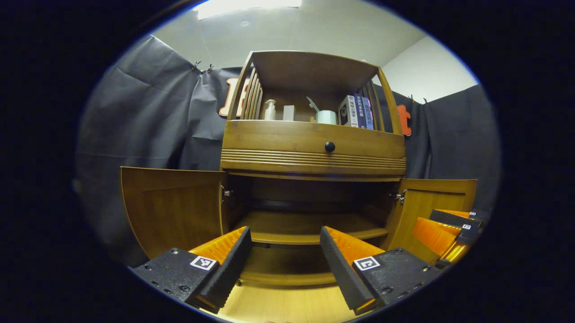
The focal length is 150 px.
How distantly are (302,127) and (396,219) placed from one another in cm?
41.4

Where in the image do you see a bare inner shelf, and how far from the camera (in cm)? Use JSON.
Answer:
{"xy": [310, 228], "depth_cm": 44.5}

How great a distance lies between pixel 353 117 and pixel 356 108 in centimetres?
5.6

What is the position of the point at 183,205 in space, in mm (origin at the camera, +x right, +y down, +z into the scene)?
(-183, 84, 191)

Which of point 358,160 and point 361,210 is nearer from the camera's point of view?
point 358,160

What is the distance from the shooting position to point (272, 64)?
1.646 feet

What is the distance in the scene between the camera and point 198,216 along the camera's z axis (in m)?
0.23

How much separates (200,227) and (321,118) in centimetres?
52.7

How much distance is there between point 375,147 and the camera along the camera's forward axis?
33.2 centimetres

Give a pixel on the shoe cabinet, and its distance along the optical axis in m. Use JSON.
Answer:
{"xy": [313, 148], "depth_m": 0.329}

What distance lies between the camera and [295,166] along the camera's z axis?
32.3cm

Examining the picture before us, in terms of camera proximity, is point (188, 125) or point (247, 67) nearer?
point (247, 67)

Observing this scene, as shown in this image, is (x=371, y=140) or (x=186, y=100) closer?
(x=371, y=140)

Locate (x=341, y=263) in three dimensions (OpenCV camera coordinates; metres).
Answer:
(0.036, 0.077, 0.069)

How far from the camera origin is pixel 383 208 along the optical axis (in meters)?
0.41

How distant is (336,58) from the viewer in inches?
16.66

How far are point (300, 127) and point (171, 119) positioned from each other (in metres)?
0.63

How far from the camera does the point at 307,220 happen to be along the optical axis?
524 mm

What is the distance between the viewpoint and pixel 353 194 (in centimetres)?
68.6
